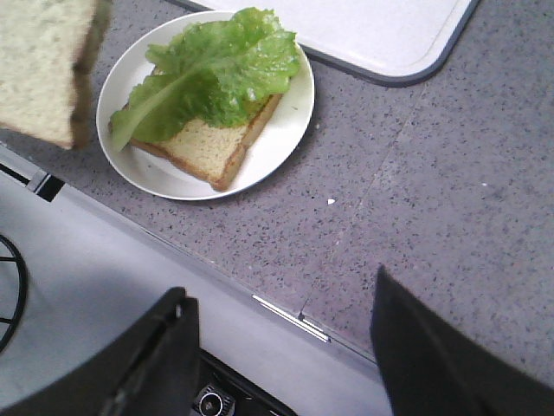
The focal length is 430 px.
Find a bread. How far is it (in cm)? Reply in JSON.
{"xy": [210, 153], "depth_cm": 33.0}
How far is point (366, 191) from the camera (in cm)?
32.6
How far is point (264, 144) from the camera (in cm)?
34.6
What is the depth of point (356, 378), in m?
1.074
